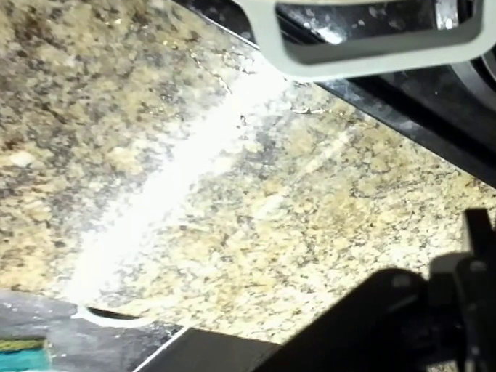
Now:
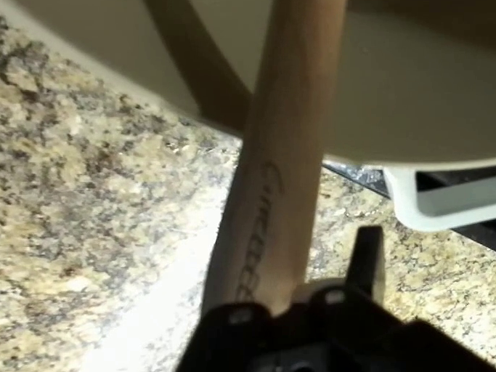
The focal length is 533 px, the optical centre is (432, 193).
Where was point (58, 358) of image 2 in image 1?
[11, 234]
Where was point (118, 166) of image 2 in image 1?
[47, 34]
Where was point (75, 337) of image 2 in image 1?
[26, 214]
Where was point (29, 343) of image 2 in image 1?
out of view
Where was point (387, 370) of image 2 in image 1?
on the gripper
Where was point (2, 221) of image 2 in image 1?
out of view
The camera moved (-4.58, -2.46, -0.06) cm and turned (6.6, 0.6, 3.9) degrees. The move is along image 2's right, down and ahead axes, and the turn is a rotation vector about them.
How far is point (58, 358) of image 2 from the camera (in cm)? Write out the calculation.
Match in image 1: (11, 234)
Lens distortion: small
Without the rotation = (11, 234) rotated by (-6.6, -0.6, -3.9) degrees = (0, 327)
Parallax in x = 0 - 58 = -58 px
Pixels from centre = 0 - 432 = -432 px
Depth = (focal length * move right - pixels from centre * move ahead) / parallax = (533 * (-4.58) - (-432) * (-0.06)) / (-58) = (-2441.14 - 25.92) / (-58) = -2467.06 / (-58) = 42.5 cm
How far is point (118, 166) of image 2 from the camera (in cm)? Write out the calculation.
Match in image 1: (47, 34)
Lens distortion: small
Without the rotation = (47, 34) rotated by (-6.6, -0.6, -3.9) degrees = (40, 124)
Parallax in x = 40 - 118 = -78 px
Pixels from centre = 40 - 432 = -392 px
Depth = (focal length * move right - pixels from centre * move ahead) / parallax = (533 * (-4.58) - (-392) * (-0.06)) / (-78) = (-2441.14 - 23.52) / (-78) = -2464.66 / (-78) = 31.6 cm
